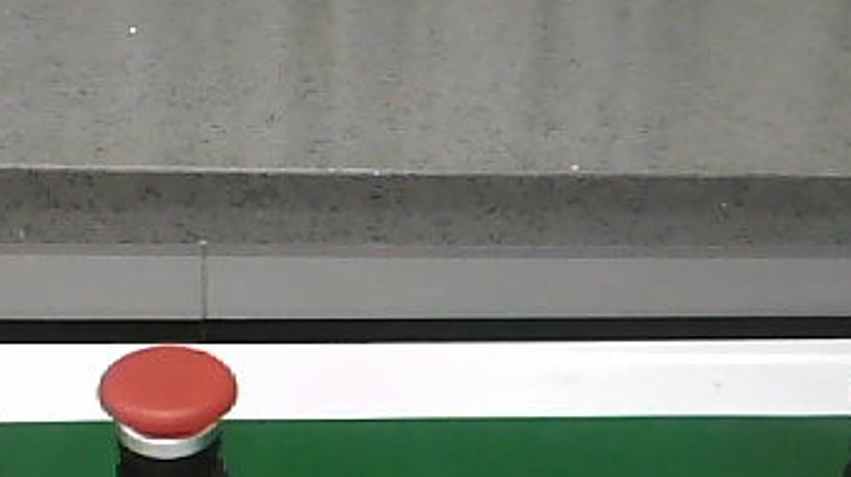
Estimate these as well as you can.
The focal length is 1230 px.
(1) Does a 50 mm opening suffice to grasp the red button at pixel [161, 390] across its width? (Y/N)
Solution: Y
